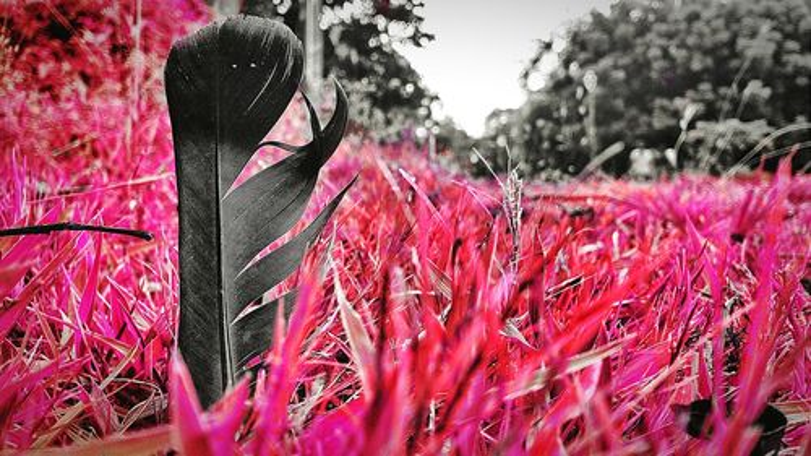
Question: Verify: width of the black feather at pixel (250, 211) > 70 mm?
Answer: No

